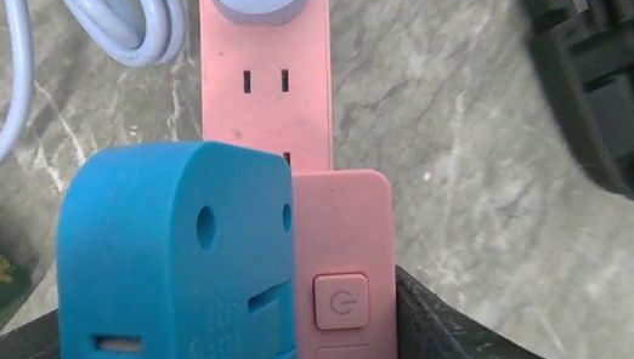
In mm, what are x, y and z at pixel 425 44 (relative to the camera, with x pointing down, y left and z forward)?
(-70, -56, 277)

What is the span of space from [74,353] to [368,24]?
237 mm

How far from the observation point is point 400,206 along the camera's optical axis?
276 mm

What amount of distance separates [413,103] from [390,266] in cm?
17.3

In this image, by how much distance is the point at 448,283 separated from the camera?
282 mm

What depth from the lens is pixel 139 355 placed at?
0.062 metres

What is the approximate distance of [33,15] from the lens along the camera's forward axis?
0.239 meters

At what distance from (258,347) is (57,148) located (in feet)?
0.639

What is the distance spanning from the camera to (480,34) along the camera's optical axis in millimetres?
283

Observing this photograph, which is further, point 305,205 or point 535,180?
point 535,180

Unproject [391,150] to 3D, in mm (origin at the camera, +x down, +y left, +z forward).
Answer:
(-14, -38, 275)

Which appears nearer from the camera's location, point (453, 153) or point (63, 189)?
point (63, 189)

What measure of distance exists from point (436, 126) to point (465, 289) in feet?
0.293

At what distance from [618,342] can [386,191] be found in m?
0.264

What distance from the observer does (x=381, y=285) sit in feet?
0.382

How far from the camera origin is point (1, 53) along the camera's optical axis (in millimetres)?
236

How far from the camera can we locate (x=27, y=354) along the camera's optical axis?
7.7 centimetres

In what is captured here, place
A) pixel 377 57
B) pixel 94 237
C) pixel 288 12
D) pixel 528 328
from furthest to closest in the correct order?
pixel 528 328 > pixel 377 57 > pixel 288 12 > pixel 94 237

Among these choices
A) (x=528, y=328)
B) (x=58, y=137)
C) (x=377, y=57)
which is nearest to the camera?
(x=58, y=137)

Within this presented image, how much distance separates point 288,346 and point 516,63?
0.771 ft

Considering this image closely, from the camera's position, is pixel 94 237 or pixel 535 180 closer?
pixel 94 237

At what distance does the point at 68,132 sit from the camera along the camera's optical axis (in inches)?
9.55

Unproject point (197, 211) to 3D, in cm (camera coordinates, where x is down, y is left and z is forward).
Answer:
(0.4, 1.6, 7.0)
